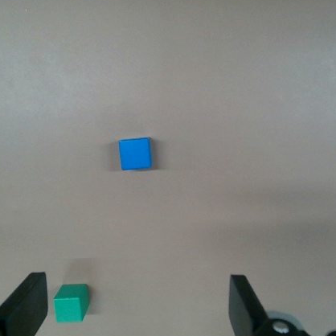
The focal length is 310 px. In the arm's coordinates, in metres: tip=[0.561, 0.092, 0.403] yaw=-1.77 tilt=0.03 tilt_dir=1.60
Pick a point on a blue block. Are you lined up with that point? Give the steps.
Blue block: at (134, 153)
Where the gripper would land: (160, 174)
Gap right in the picture ≈ -0.042 m
Gap up in the picture ≈ 0.042 m
Picture right, in the arm's axes = (cos(yaw), sin(yaw)) = (cos(-1.77), sin(-1.77)) = (-0.198, -0.980)
Picture up, in the arm's axes = (-sin(yaw), cos(yaw)) = (0.980, -0.198)
Move = gap right * picture right + gap up * picture up = -0.042 * (-0.198, -0.980) + 0.042 * (0.980, -0.198) = (0.049, 0.033) m
Goal = tip + move = (0.561, 0.092) + (0.049, 0.033) = (0.610, 0.125) m
Distance to move = sqrt(0.049^2 + 0.033^2) = 0.059 m
Lined up (within 0.02 m)? 0.059 >= 0.02, so no
